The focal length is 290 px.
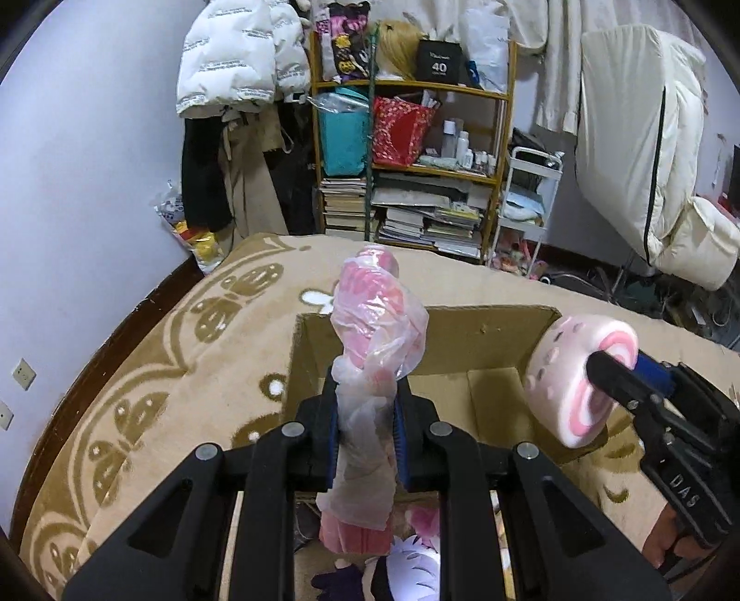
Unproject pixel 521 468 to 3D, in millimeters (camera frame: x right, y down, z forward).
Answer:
(41, 44, 58)

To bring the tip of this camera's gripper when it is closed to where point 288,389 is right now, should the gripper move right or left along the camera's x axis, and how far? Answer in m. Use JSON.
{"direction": "left", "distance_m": 0.052}

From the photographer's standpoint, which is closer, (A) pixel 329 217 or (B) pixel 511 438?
(B) pixel 511 438

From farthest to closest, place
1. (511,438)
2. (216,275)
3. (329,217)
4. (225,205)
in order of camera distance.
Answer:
(329,217), (225,205), (216,275), (511,438)

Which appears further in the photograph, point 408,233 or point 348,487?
point 408,233

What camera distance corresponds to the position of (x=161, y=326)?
0.38m

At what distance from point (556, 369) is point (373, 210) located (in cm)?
103.8

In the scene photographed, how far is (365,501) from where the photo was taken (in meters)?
0.09

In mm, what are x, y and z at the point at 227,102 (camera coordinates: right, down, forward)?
(-375, -537, 563)

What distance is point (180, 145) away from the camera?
86.1 cm

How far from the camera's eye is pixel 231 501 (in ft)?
0.20

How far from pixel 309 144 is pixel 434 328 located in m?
1.07

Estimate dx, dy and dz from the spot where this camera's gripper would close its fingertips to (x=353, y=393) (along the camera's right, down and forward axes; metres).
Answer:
(-0.004, -0.004, -0.039)

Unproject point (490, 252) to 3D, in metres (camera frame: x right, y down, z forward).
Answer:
(0.498, -0.196, 1.055)

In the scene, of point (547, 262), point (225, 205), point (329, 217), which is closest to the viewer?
point (225, 205)

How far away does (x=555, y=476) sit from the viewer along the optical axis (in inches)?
2.03

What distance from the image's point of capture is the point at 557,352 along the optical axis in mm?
137

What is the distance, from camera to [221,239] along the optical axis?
40.21 inches

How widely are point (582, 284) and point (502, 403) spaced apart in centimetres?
118.9

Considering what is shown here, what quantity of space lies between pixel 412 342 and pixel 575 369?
99 mm

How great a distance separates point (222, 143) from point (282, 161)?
287mm

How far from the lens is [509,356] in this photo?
0.29m

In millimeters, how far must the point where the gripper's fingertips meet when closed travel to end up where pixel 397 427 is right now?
45

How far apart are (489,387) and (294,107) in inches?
47.20

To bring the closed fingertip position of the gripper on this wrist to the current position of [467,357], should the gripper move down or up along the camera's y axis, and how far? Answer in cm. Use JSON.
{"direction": "down", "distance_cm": 2.4}

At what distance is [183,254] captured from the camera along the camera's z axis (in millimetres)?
1094

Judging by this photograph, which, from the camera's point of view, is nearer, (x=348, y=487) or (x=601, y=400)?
(x=348, y=487)
